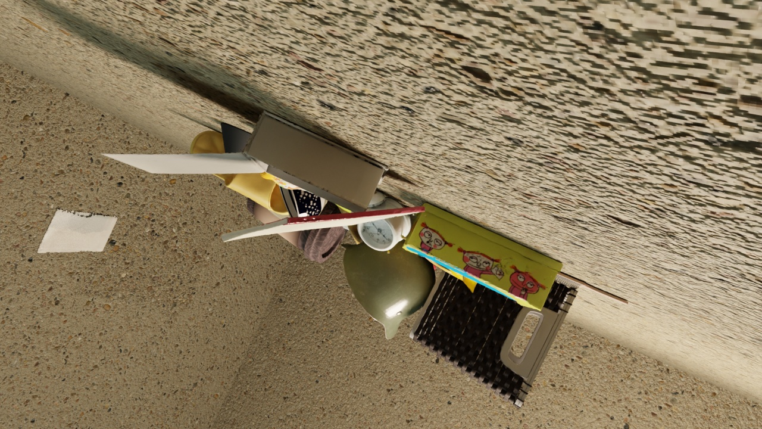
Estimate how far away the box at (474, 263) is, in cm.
83.4
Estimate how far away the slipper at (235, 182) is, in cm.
108.1
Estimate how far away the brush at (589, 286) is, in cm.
89.4
